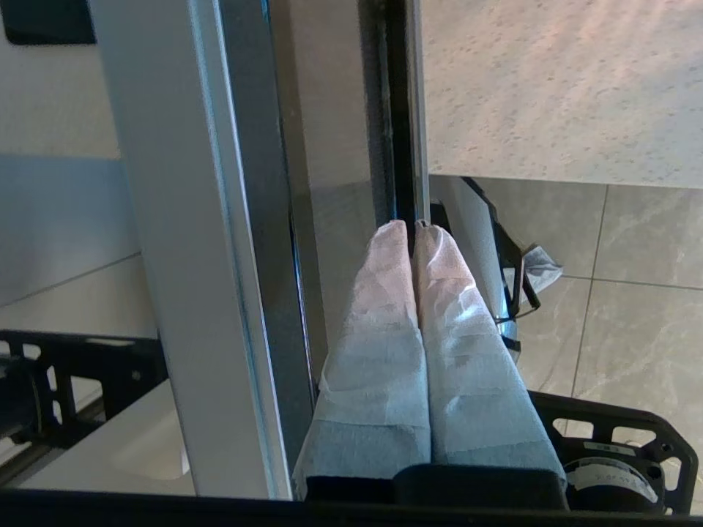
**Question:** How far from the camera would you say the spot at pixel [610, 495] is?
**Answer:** approximately 35.5 cm

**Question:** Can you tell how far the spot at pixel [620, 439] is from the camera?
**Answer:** approximately 39.6 cm

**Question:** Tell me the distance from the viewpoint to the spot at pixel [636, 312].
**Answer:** approximately 107.4 cm

